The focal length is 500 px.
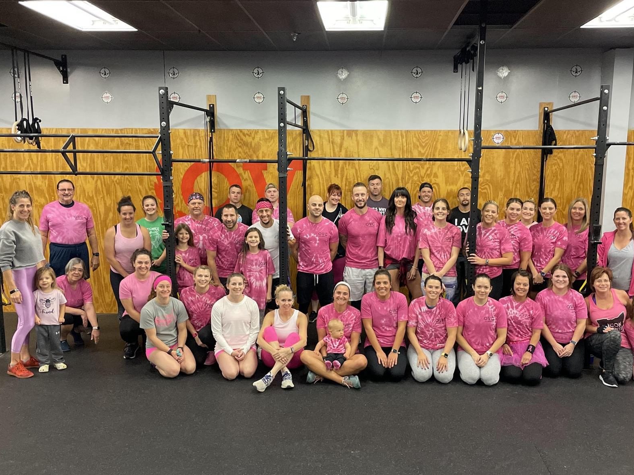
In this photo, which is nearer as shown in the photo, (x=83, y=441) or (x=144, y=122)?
(x=83, y=441)

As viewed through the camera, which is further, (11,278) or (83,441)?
(11,278)

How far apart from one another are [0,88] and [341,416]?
5.54 metres

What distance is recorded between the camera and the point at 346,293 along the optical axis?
13.1 ft

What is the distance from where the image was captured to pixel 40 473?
2.84m

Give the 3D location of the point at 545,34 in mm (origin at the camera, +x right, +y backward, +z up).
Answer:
(2237, -4835, 1990)

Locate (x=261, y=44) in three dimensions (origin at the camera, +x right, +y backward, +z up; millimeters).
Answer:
(-601, -5422, 2088)

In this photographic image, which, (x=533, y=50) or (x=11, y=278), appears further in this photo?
(x=533, y=50)

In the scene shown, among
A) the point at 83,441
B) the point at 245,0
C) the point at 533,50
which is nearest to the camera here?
the point at 83,441

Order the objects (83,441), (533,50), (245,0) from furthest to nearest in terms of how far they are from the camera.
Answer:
(533,50) > (245,0) > (83,441)

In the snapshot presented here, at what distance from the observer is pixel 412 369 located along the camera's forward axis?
13.1ft

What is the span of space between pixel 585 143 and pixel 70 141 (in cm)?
532

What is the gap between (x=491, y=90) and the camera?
5.65 m

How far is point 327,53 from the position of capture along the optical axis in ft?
18.8

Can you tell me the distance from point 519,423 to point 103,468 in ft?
8.56

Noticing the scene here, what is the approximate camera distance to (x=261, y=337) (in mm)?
4117

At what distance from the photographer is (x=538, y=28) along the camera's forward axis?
4.59m

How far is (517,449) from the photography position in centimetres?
300

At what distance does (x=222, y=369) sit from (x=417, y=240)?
83.5 inches

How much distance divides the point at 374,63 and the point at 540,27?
1.82m

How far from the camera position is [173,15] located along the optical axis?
14.0 feet

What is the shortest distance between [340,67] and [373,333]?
3217 millimetres

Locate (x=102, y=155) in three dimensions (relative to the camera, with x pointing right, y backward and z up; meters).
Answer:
(-2.53, -5.94, 0.97)
